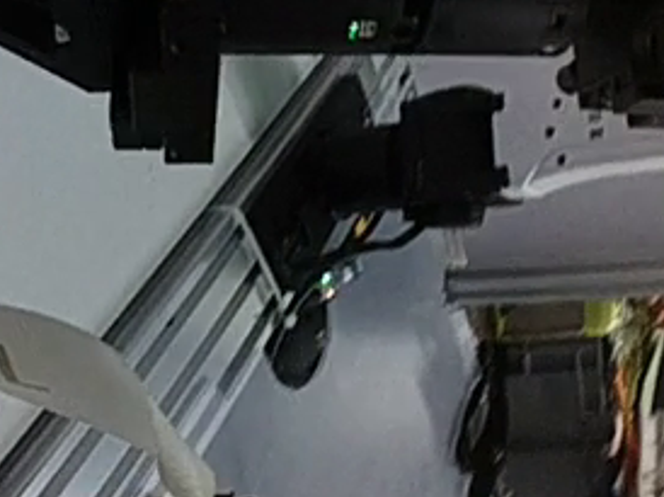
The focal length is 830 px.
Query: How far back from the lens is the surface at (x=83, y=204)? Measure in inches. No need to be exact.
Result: about 16 in
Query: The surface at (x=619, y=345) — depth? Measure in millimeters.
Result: about 1024 mm
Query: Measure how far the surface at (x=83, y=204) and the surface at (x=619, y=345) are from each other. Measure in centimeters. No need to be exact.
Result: about 81 cm
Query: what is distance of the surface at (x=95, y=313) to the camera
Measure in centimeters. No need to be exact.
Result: about 41 cm
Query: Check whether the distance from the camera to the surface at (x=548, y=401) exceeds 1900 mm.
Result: no
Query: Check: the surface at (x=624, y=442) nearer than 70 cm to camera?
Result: no
